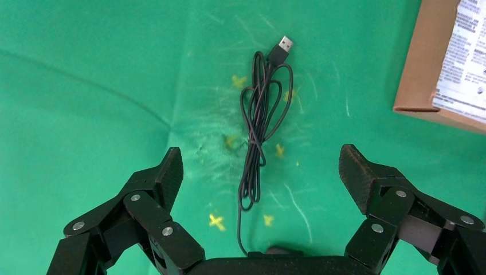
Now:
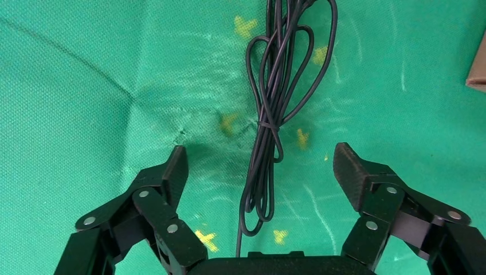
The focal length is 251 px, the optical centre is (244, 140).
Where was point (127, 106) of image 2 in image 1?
[167, 133]
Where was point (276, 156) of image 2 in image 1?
[261, 162]
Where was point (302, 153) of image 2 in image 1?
[280, 160]
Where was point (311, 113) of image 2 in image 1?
[284, 133]
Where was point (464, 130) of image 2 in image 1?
[398, 142]
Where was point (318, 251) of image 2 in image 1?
[298, 232]
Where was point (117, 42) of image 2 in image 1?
[162, 95]
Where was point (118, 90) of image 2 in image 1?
[162, 123]
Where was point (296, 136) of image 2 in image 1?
[276, 148]
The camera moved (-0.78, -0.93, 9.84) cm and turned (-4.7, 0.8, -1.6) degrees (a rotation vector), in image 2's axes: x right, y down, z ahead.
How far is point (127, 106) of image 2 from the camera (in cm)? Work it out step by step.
In image 1: (167, 133)
Lens distortion: small
With the camera's turn undone = (167, 133) rotated by (4.7, -0.8, 1.6) degrees = (163, 110)
Disparity in x = 163 − 127 = 36 px
Pixels from centre = 163 − 244 = -81 px
Depth = (focal length × move right − pixels from centre × move ahead) / disparity = (251 × (-0.78) − (-81) × 9.84) / 36 = (-195.78 − (-797.04)) / 36 = 601.26 / 36 = 16.7 cm
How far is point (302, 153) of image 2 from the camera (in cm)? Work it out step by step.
In image 1: (280, 160)
Lens distortion: small
With the camera's turn undone = (280, 160) rotated by (4.7, -0.8, 1.6) degrees = (276, 140)
Disparity in x = 276 − 302 = -26 px
Pixels from centre = 276 − 244 = 32 px
Depth = (focal length × move right − pixels from centre × move ahead) / disparity = (251 × (-0.78) − 32 × 9.84) / (-26) = (-195.78 − 314.88) / (-26) = -510.66 / (-26) = 19.6 cm
